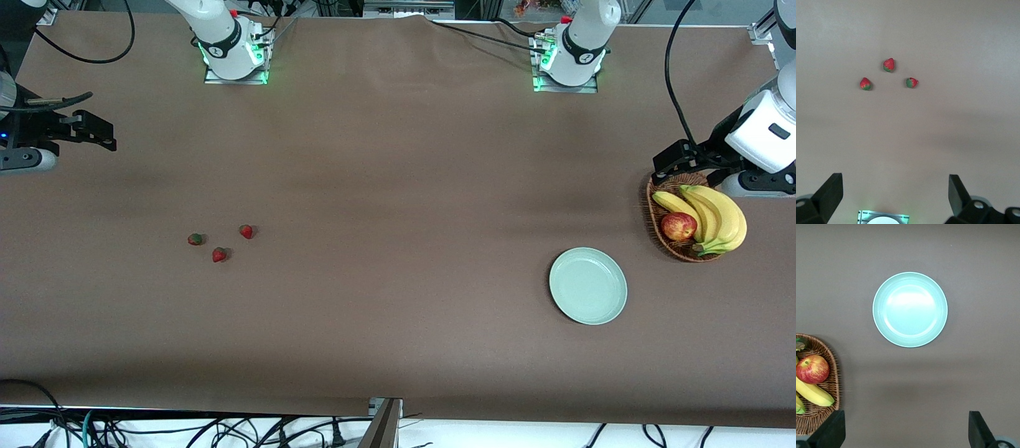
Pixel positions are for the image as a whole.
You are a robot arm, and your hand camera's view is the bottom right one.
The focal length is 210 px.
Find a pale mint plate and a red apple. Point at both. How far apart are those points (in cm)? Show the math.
Pale mint plate: at (910, 309), depth ≈ 57.1 cm
Red apple: at (812, 369), depth ≈ 51.7 cm
Offset in the image plane ≈ 28.6 cm
Depth offset = 57.1 − 51.7 = 5.4 cm
Distance = √(offset in the image plane² + depth offset²) = √(28.6² + 5.4²) = 29.1 cm
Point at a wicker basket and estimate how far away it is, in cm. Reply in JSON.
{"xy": [811, 418], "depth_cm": 58.6}
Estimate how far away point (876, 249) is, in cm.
56.6
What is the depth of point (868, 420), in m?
0.60
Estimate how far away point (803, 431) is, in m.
0.57
